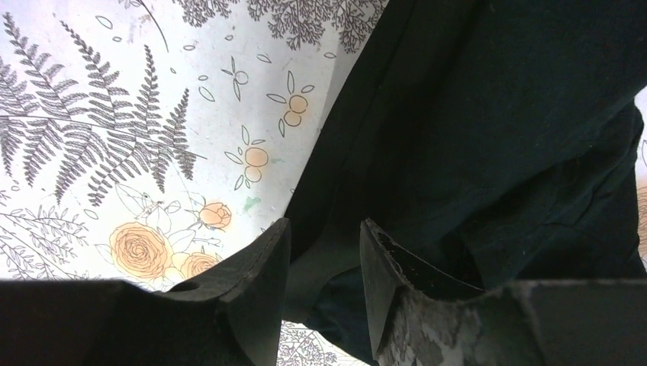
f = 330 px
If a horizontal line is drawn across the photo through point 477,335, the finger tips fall above it.
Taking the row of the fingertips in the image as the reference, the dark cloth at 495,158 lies above it.
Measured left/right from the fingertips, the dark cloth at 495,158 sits 0.081 meters to the right.
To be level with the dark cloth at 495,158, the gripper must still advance 0.029 meters.
